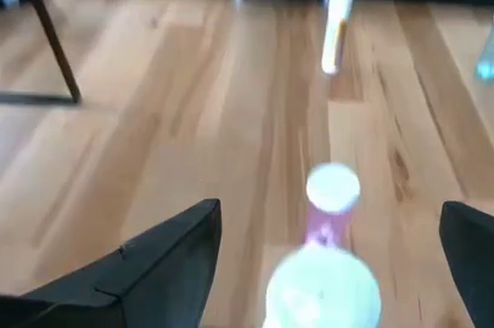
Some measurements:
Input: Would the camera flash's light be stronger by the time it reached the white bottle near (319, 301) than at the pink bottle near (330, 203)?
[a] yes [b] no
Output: [a] yes
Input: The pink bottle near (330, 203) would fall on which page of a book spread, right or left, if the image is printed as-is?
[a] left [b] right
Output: [b] right
